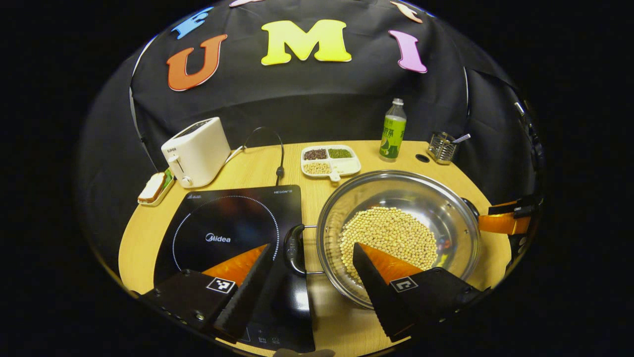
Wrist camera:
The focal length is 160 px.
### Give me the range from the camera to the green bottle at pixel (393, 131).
346 mm

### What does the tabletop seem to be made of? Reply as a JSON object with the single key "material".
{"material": "wood"}

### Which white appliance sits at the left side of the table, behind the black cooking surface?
A toaster

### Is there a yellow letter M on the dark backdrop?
Yes, there is.

